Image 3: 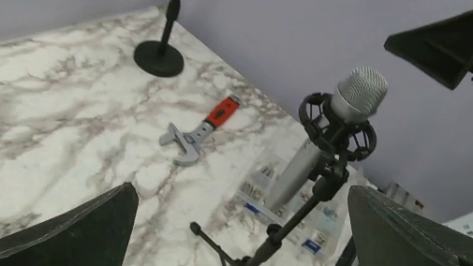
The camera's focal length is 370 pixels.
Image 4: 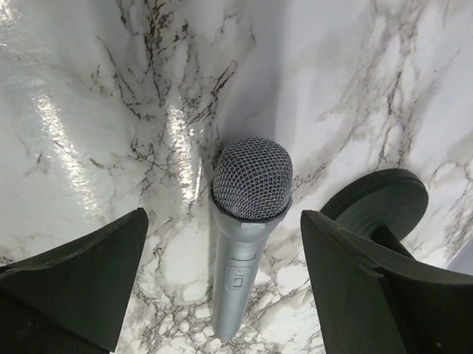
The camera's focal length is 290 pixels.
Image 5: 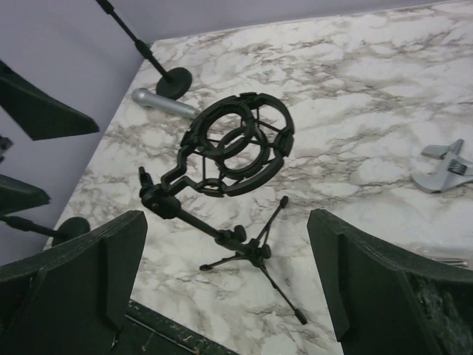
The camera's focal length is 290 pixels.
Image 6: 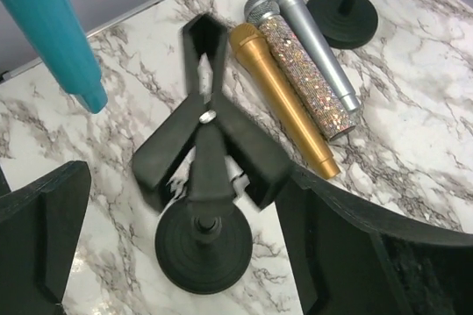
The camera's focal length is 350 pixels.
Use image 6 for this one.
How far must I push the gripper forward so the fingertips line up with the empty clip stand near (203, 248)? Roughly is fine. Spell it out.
Fifty-six millimetres.

